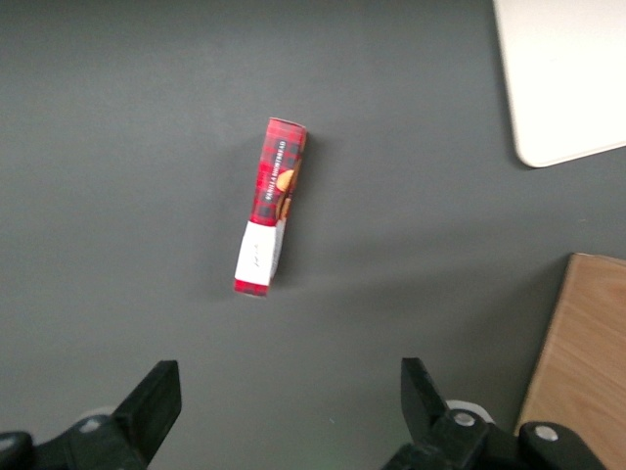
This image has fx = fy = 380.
what's the side-to-side gap from the fingers to the box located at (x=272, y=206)
(in centimeters) Answer in JSON. Use signs: + is right.
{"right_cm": -3.6}

Give me the depth of the box. (in centimeters) Answer in JSON.
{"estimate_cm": 43.4}

What is the up/down distance the TCP must travel in the tool frame to align with the box? (in centimeters) Answer in JSON. Use signs: + is up.
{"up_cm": 4.5}

